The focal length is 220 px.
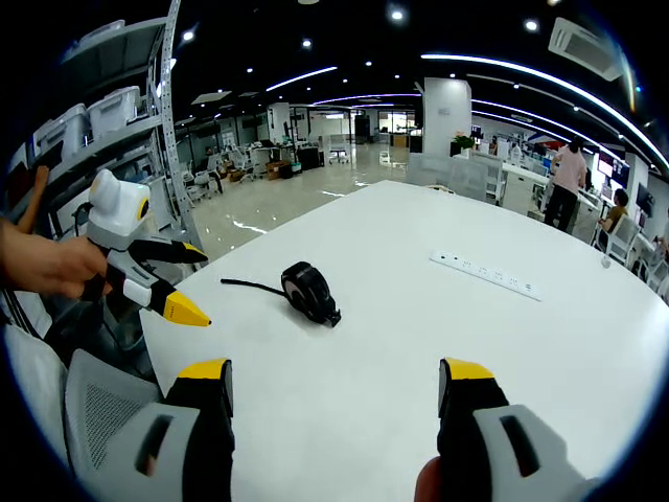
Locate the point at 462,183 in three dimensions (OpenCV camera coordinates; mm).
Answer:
(624, -379, 945)

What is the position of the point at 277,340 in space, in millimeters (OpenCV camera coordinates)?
(-95, 127, 320)

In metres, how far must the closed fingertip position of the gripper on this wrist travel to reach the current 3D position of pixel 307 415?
0.17

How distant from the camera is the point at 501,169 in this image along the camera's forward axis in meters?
2.10

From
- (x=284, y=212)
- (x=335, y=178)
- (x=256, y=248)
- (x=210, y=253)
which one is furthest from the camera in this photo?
(x=335, y=178)

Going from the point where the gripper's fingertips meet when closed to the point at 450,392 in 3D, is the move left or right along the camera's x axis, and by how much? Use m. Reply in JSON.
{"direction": "right", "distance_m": 0.061}

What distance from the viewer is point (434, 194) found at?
0.90m

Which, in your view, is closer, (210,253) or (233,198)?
(210,253)

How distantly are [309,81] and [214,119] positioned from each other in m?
2.87

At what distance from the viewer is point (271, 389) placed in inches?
9.80

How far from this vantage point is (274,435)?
193 millimetres

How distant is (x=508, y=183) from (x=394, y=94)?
4506 mm

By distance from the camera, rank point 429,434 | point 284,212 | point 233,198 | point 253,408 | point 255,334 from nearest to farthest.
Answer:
point 429,434
point 253,408
point 255,334
point 284,212
point 233,198

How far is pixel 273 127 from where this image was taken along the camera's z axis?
5.17 meters

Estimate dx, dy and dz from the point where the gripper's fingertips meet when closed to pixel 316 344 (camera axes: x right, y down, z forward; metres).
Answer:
(-0.038, 0.066, 0.187)

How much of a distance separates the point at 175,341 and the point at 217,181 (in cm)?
452.9

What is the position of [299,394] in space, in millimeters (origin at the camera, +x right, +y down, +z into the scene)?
(-51, 175, 244)

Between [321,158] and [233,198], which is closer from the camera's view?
[233,198]

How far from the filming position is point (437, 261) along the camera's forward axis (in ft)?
1.54

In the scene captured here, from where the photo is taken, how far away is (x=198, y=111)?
13.902 ft

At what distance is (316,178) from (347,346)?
4.38 m

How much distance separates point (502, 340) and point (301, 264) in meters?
0.36

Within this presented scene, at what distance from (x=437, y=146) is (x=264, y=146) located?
4.37 meters

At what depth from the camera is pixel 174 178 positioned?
2.198 ft

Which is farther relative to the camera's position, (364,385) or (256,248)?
(256,248)

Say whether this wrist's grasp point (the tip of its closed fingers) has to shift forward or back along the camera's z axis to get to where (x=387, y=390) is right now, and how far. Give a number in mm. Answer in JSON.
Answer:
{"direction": "forward", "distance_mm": 117}

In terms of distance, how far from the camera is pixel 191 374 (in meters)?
0.11
